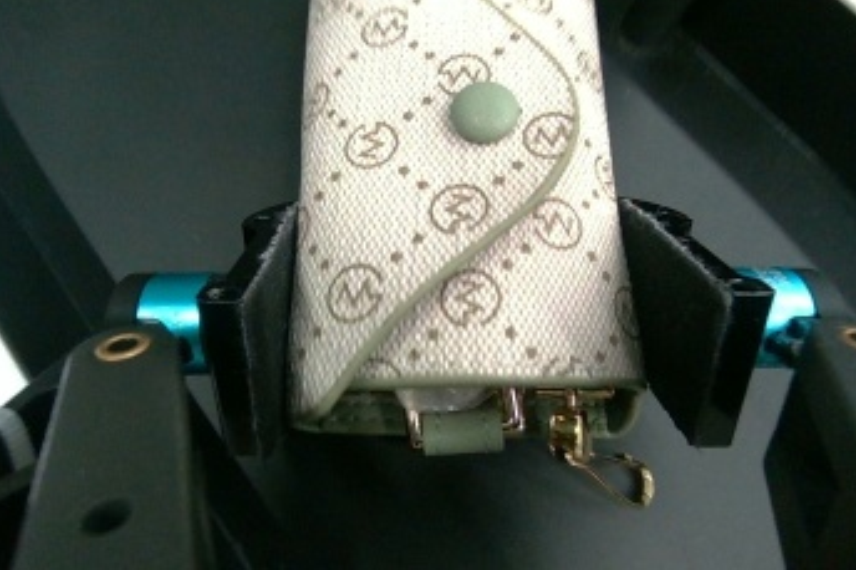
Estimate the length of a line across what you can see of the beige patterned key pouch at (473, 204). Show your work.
Real size ~ 5.2 cm
Endpoints: (302, 204), (613, 204)
Size in the image = 613 - 302 = 311 px
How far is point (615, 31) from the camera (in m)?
0.13
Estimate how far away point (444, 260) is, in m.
0.08
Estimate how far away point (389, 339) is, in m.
0.08
